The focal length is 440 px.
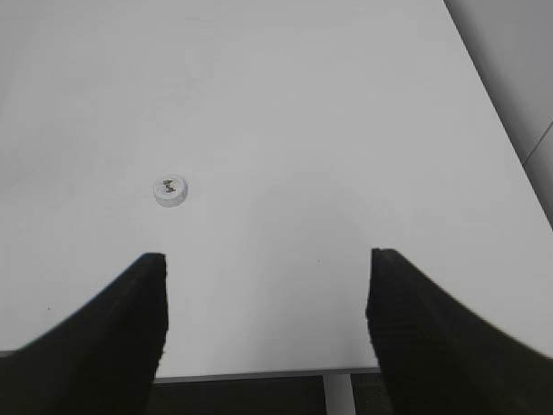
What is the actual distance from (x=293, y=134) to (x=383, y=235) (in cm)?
14.0

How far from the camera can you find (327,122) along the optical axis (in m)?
0.458

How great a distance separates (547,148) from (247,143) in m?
0.297

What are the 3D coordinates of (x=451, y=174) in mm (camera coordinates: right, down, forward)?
(165, -31, 420)

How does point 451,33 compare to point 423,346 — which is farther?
point 451,33

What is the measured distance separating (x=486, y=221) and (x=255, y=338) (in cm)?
22.4

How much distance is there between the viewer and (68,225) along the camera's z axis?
396 mm

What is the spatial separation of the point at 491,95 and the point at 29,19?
58.1 centimetres

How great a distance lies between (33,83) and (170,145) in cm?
19.0

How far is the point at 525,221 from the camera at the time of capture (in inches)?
15.45

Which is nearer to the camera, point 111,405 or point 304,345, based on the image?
point 111,405

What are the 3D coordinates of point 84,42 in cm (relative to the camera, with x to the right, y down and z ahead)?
(-23.2, -20.1, 53.6)

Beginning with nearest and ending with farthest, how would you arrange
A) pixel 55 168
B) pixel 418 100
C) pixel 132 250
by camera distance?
pixel 132 250 → pixel 55 168 → pixel 418 100

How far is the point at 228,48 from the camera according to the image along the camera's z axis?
0.526 metres

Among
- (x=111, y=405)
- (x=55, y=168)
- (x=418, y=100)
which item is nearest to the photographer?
(x=111, y=405)

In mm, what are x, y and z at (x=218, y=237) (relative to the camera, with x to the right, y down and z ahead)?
(-50, 26, 387)

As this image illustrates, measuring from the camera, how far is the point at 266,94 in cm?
48.3

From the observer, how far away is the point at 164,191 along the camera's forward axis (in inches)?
15.81

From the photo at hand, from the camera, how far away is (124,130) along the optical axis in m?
0.457

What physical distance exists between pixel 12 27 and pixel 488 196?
58.4 cm

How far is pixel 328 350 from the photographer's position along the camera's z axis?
0.334 metres

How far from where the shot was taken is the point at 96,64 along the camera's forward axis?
51.4 cm

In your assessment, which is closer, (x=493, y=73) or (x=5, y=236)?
(x=5, y=236)
